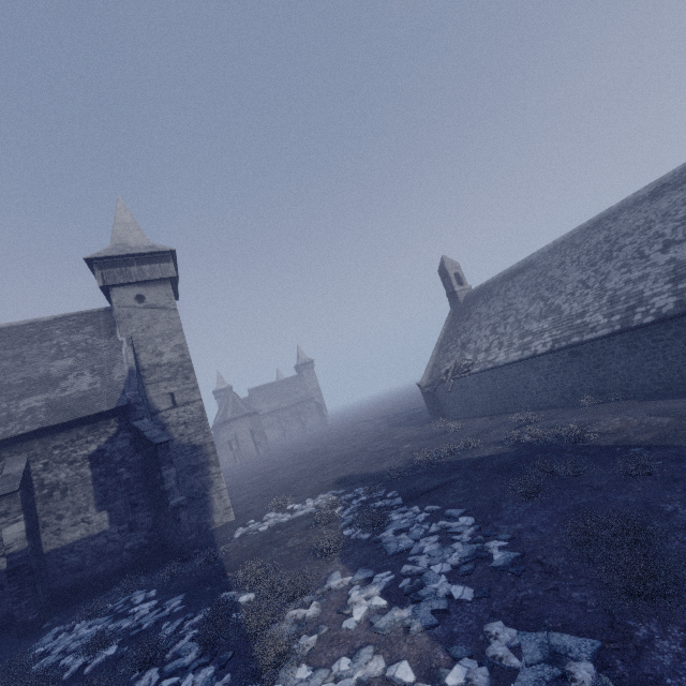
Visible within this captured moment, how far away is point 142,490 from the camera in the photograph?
1482 cm

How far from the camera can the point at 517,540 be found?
717cm

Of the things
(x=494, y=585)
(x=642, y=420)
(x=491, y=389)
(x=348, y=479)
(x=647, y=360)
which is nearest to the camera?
(x=494, y=585)

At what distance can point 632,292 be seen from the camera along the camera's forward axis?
14.9 m

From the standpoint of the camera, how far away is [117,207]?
21.1 meters

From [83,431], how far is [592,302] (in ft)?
78.5

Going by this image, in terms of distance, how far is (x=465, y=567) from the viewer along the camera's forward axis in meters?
6.78

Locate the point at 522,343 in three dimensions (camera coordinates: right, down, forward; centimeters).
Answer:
(1022, 3, 1953)

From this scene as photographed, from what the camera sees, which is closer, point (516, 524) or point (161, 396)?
point (516, 524)

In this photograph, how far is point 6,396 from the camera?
14945 millimetres

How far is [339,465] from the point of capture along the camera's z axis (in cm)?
2267

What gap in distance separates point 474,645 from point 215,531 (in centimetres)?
1517

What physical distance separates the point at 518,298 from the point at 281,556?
20107 millimetres

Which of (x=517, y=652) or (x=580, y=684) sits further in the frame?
(x=517, y=652)

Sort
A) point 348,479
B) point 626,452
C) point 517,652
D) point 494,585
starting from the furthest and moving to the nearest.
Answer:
point 348,479, point 626,452, point 494,585, point 517,652

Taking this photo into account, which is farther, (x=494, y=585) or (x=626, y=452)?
(x=626, y=452)

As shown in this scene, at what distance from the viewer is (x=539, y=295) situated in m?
20.5

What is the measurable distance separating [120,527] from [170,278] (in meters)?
12.8

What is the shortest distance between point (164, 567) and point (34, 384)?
32.9 feet

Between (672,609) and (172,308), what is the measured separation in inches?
839

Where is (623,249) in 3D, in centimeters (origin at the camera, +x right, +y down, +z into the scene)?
(1370, -458, 1677)

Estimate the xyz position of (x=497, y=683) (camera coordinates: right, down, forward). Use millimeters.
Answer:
(1931, 4244, 4277)

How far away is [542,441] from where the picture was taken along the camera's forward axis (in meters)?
12.5
